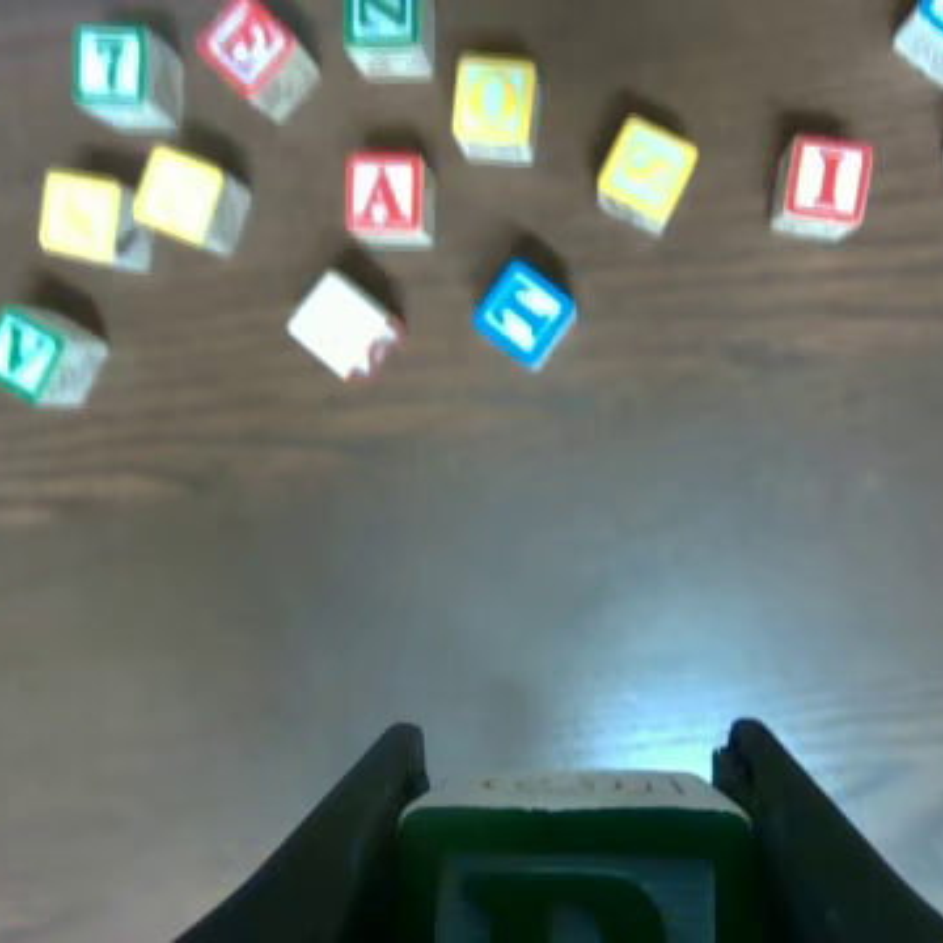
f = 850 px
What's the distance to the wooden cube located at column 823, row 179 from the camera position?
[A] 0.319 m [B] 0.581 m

[A]

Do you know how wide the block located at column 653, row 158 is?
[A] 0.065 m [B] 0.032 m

[B]

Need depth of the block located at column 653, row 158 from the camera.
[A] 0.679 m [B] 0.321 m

[B]

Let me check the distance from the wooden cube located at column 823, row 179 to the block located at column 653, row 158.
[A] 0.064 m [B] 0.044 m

[A]

